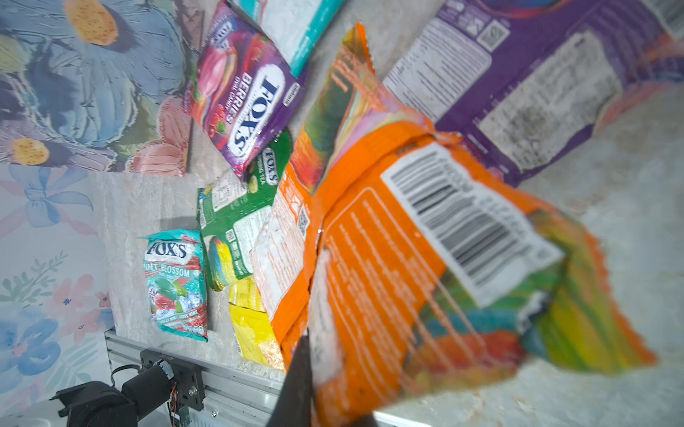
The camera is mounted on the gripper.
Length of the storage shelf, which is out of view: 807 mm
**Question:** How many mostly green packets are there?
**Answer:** One.

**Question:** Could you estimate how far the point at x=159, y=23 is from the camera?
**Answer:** About 26.4 centimeters from the camera.

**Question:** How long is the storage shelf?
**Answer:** The storage shelf is 807 mm long.

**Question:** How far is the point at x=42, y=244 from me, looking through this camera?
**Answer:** 54.0 centimeters, roughly.

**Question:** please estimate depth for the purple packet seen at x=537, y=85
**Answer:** Close to 13.3 centimeters.

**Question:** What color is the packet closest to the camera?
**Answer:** The closest packet is mostly orange.

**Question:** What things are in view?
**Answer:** Candy packets, floral-patterned surfaces, a metal rail and a black device with wires.

